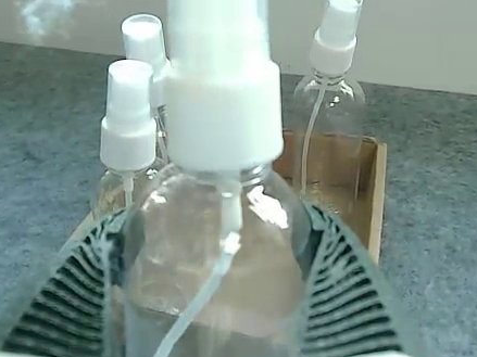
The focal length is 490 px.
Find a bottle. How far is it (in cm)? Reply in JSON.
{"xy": [328, 101], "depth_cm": 27.4}
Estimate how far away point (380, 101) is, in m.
0.438
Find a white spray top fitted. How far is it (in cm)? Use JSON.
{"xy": [331, 54], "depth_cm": 25.3}
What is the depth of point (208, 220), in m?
0.103
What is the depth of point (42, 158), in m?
0.388
